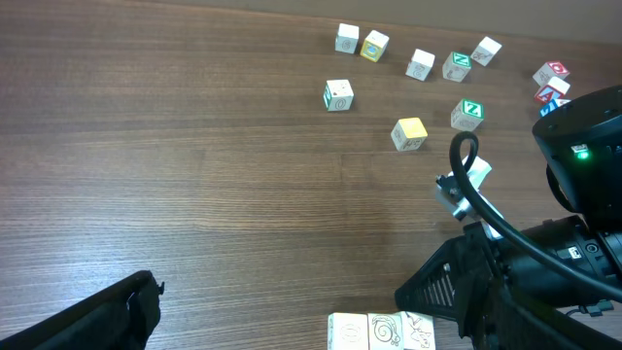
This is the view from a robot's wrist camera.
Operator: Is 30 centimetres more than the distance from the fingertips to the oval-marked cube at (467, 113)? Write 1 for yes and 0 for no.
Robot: 0
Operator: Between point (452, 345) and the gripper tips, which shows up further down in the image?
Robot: point (452, 345)
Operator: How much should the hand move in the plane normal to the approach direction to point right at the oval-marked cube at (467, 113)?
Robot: right by 21.0 centimetres, down by 3.8 centimetres
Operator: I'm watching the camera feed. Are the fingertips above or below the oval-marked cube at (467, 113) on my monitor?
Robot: below
